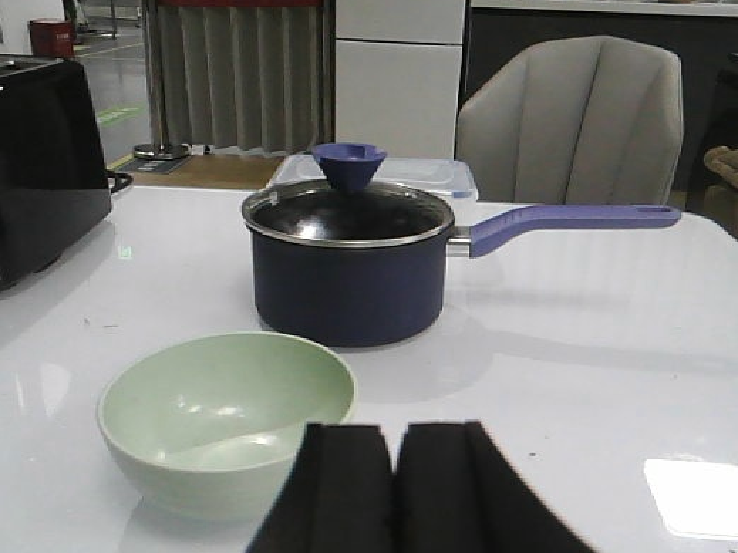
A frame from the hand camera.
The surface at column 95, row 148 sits 771 mm from the camera.
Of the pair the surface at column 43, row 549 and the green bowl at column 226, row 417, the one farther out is the green bowl at column 226, row 417.
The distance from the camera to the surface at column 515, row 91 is 1637 mm.
